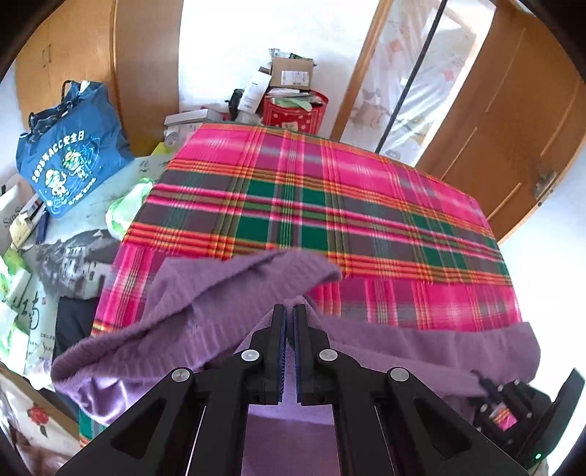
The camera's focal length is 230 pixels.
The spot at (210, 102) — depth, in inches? 39.9in
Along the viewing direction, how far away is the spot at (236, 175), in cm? 31.6cm
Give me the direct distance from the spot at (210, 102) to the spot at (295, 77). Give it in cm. 52.2cm
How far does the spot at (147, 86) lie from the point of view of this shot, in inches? 24.9in
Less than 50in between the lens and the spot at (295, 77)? Yes
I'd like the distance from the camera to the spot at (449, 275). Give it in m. 0.301m
